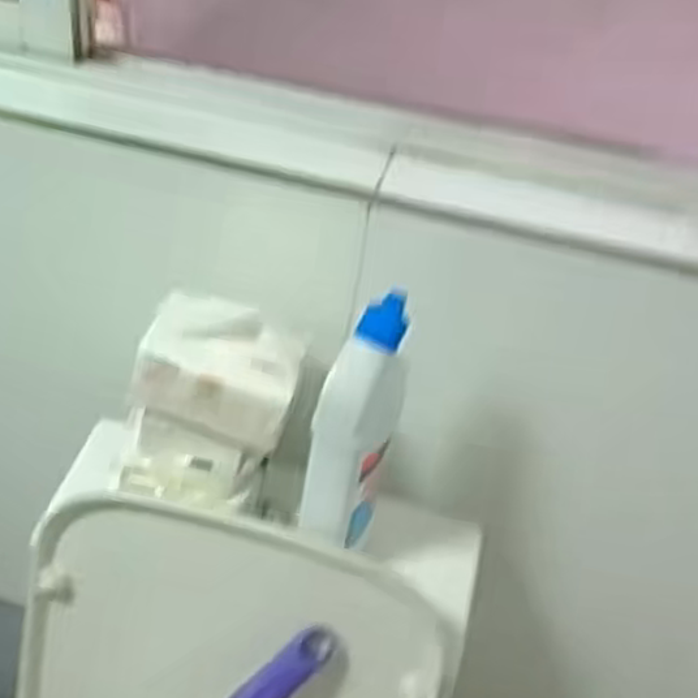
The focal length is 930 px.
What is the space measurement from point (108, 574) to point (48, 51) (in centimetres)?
45.7

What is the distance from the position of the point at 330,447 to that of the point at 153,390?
0.453 feet

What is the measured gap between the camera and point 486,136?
2.571 ft

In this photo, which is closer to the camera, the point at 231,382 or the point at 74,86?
the point at 231,382

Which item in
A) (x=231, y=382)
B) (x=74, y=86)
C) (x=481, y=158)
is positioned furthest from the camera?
(x=74, y=86)

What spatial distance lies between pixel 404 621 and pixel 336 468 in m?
0.12

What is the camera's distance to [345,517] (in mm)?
699

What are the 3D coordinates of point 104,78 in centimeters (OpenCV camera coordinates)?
(-22.5, -24.9, 84.0)

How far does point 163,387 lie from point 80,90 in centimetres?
33.4

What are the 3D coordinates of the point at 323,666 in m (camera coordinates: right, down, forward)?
(-0.021, 0.248, 0.725)

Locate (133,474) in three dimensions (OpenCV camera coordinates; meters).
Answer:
(-0.173, 0.101, 0.727)

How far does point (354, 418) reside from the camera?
637mm

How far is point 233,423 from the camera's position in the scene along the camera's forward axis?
67.9cm

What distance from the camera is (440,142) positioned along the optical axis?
77.0 centimetres

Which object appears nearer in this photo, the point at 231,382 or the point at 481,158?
the point at 231,382

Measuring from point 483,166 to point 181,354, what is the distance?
11.03 inches

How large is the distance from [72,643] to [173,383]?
0.28m

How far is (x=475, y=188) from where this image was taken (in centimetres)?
74.1

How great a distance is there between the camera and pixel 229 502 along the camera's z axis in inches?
28.86

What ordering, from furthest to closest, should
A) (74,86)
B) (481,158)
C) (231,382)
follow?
(74,86)
(481,158)
(231,382)

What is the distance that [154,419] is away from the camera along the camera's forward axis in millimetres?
697

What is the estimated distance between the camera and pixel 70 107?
2.808 feet
